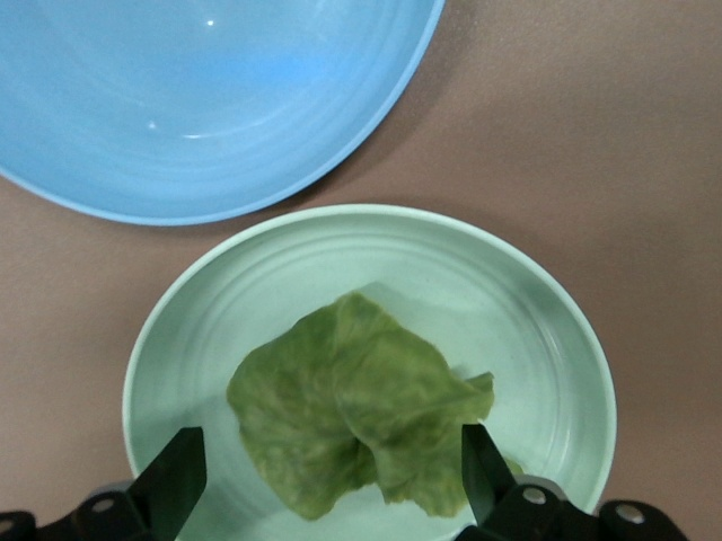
Compare the pale green plate at (457, 286) and the blue plate at (159, 112): which one is farther from the gripper's fingertips?
blue plate
In the image, should the blue plate at (159, 112) move up or down to reach the green lettuce?
down
In this photo, with respect to the green lettuce, does the pale green plate at (457, 286) appear left or right?
right
